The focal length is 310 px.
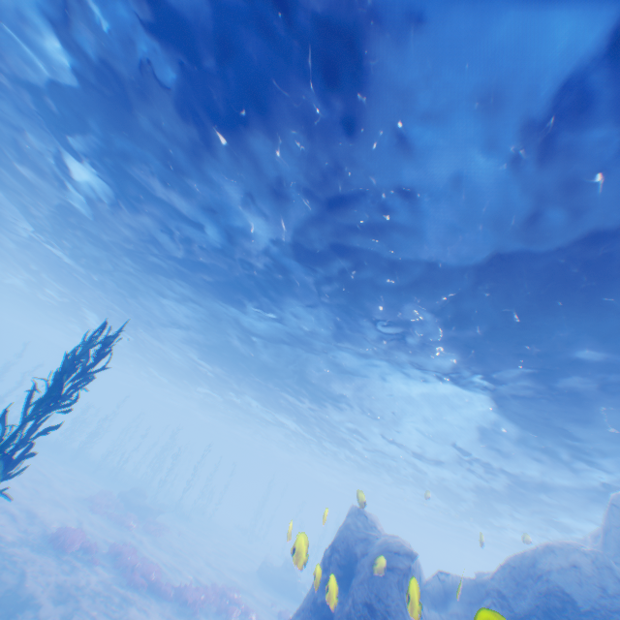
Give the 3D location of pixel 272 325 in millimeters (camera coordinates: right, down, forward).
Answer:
(-1949, 835, 16203)

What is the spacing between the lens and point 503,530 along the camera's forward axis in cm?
3203

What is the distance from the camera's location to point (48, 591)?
37.6ft

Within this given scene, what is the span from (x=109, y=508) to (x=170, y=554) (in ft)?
22.4

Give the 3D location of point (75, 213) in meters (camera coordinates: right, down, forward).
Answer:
(-11.65, -4.78, 15.38)

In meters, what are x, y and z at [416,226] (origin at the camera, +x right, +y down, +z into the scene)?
(2.74, -2.16, 8.00)

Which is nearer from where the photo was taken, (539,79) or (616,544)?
(539,79)

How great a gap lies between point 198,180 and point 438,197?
24.0 feet

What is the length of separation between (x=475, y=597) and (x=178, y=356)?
27.9m

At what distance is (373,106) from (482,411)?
1353 cm

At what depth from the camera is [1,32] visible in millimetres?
8562

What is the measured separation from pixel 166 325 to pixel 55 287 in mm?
13918

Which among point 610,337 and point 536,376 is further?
point 536,376

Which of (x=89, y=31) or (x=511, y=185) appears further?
(x=89, y=31)

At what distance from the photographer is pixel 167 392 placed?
2253 inches

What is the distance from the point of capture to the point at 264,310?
15188 millimetres

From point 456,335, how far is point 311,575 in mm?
45008

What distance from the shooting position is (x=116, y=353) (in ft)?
147

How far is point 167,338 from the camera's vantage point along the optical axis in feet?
88.3

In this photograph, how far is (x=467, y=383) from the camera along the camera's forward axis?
12852mm

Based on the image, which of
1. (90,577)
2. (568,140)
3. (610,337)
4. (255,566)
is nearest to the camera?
(568,140)

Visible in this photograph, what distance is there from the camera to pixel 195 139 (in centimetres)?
873

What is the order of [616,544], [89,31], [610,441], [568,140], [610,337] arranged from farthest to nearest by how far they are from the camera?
[610,441] > [616,544] > [610,337] > [89,31] > [568,140]
